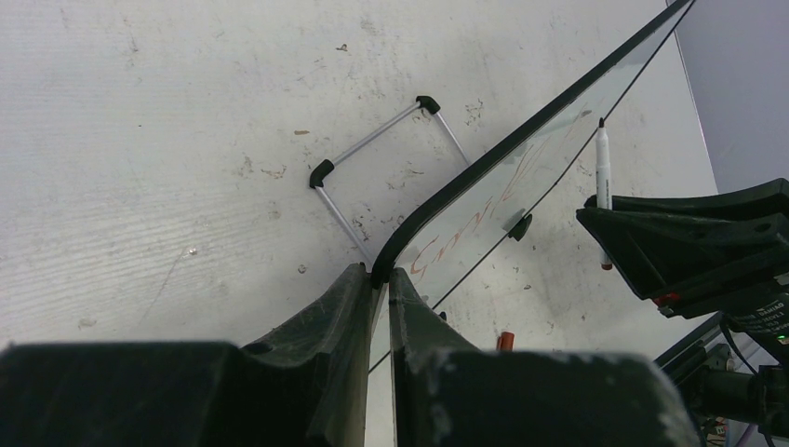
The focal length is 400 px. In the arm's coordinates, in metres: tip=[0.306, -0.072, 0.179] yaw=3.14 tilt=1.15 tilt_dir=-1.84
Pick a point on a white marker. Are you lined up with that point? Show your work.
White marker: at (607, 169)
Where the gripper would land if it went straight down: (269, 288)
Gap right in the image ≈ 0.209 m
Gap up in the image ≈ 0.088 m
Image right, in the arm's axes = (cos(yaw), sin(yaw)) = (cos(3.14), sin(3.14)) = (-1.000, 0.002)
Image up, in the arm's axes = (-sin(yaw), cos(yaw)) = (-0.002, -1.000)
Move = gap right * image right + gap up * image up = 0.209 * (-1.000, 0.002) + 0.088 * (-0.002, -1.000) = (-0.209, -0.088) m
Goal = tip + move = (0.306, -0.072) + (-0.209, -0.088) = (0.097, -0.160) m
Length of the move = sqrt((-0.209)^2 + (-0.088)^2) = 0.227 m
Lined up (within 0.02 m)? 0.227 >= 0.02, so no
